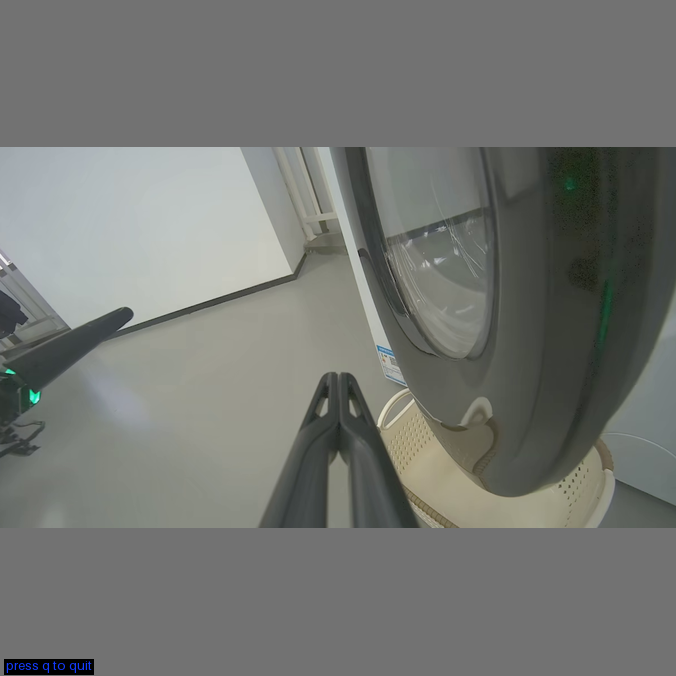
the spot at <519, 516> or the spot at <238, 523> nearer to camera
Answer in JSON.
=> {"value": "spot at <519, 516>"}
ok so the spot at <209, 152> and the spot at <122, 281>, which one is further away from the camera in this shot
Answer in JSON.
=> {"value": "spot at <122, 281>"}
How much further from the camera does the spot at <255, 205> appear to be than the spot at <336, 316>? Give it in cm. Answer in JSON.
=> {"value_cm": 33.1}
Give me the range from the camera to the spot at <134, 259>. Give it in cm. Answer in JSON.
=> {"value_cm": 144.0}
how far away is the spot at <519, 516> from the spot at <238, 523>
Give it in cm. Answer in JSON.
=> {"value_cm": 45.8}
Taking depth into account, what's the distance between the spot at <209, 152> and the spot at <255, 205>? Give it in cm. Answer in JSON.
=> {"value_cm": 29.2}
